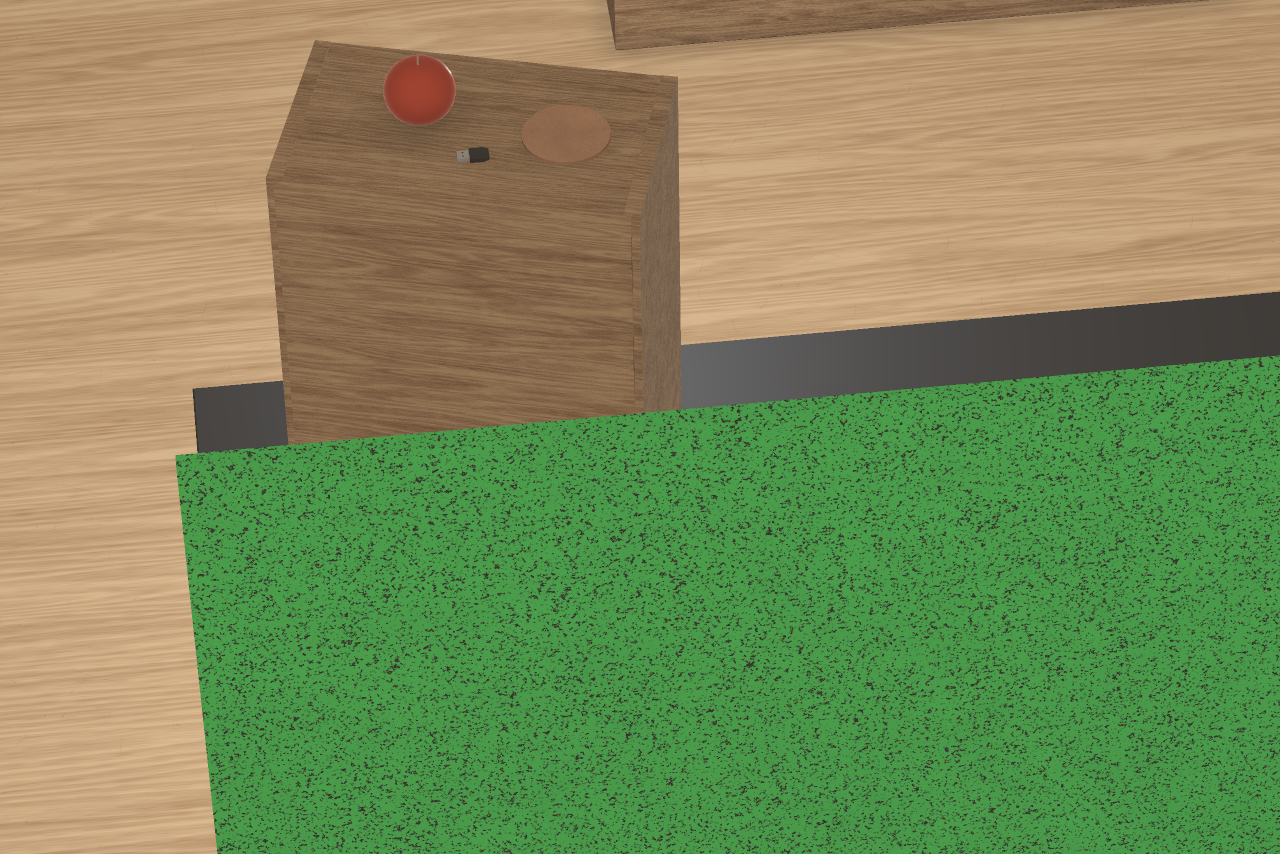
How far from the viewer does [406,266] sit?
4.939 meters

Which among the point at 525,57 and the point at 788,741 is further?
the point at 525,57

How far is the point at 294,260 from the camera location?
4960mm

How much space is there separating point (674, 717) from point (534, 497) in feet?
1.142

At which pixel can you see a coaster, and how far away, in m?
[566,135], 4.932 m

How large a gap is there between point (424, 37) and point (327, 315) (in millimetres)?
2117

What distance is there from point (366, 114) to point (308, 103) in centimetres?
6.1

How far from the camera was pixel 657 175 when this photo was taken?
16.191 feet

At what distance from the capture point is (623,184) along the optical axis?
4882 millimetres

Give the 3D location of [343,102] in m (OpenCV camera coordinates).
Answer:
(-0.296, -0.323, 4.980)

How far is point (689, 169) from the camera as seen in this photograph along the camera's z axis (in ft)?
22.487

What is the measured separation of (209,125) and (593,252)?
214.3cm

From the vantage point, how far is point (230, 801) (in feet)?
16.432

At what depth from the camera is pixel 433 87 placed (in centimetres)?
490.8

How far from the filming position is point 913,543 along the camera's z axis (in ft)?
15.987

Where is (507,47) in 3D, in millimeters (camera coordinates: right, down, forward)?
(-187, -536, 7054)

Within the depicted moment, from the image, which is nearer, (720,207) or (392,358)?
(392,358)

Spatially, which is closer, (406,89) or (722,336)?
(406,89)
